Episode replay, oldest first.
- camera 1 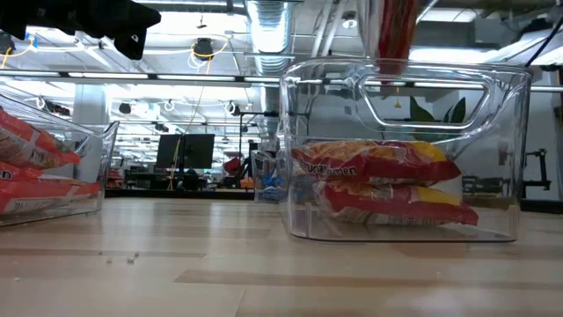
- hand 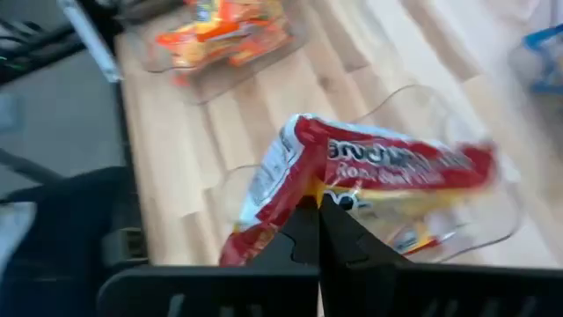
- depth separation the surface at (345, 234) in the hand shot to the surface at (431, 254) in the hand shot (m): 0.267
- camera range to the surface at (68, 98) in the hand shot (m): 0.532
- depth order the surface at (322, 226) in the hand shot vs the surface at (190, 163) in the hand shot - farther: surface at (190, 163) in the hand shot
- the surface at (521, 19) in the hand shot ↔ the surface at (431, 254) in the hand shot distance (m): 0.377
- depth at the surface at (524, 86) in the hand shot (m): 0.389
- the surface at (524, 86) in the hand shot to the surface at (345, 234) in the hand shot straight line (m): 0.456
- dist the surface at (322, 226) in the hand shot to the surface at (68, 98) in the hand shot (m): 0.634
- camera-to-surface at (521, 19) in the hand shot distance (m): 0.423
